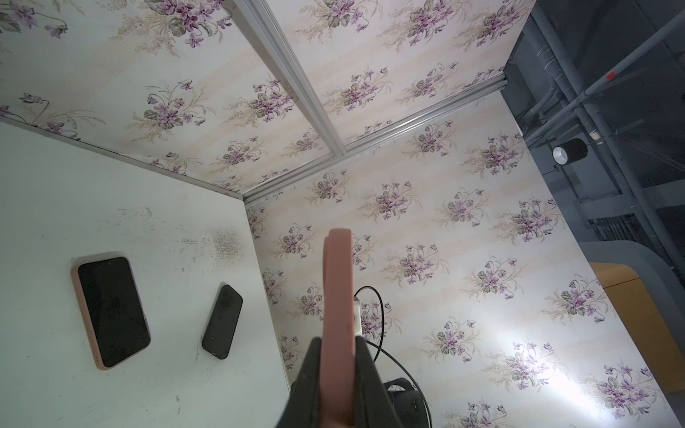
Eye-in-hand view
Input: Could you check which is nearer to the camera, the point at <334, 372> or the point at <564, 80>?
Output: the point at <334, 372>
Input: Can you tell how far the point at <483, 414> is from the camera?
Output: 27.2 inches
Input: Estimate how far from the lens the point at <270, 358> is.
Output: 27.7 inches
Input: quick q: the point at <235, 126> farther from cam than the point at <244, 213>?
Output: no
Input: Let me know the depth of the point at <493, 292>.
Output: 28.8 inches
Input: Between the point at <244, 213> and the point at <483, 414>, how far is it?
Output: 36.7 inches
